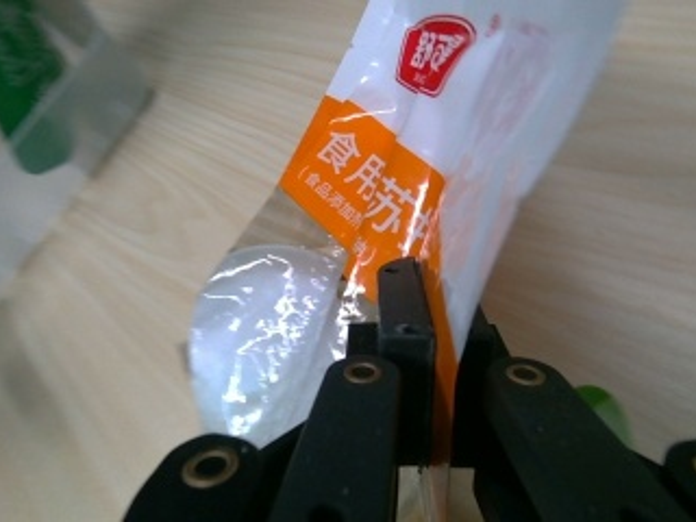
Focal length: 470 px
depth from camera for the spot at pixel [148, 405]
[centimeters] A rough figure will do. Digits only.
22
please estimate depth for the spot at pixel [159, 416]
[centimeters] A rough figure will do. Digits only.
21
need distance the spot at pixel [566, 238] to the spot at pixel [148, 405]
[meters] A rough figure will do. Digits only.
0.19
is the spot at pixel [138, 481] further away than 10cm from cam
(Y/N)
Y
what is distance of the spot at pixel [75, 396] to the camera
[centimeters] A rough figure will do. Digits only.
24
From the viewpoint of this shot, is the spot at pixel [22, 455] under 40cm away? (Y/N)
Y
